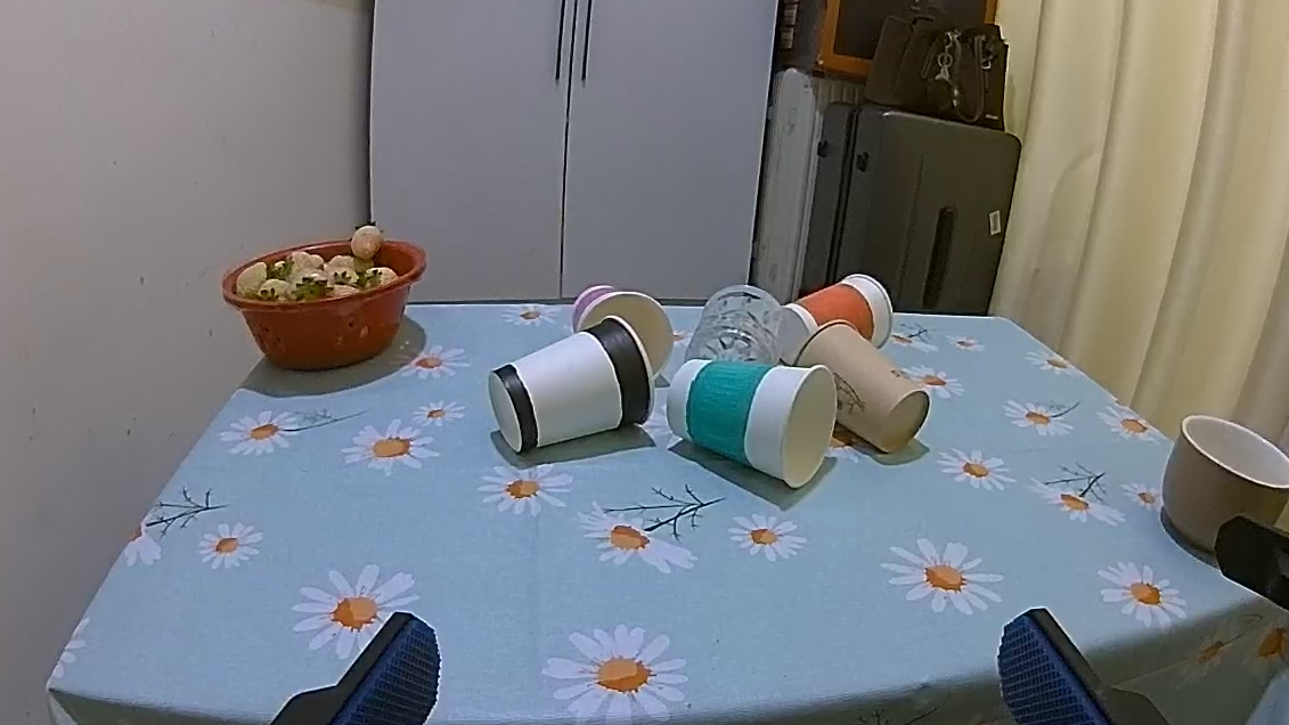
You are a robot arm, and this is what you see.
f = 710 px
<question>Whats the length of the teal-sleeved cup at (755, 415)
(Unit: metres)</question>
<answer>About 0.104 metres</answer>
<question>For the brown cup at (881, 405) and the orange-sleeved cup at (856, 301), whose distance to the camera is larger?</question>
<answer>The orange-sleeved cup</answer>
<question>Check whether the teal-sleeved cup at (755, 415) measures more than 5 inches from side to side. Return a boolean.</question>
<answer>False</answer>
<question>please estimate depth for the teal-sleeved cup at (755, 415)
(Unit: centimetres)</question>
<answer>About 40.9 centimetres</answer>
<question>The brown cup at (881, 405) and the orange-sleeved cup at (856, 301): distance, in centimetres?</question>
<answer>About 16.2 centimetres</answer>
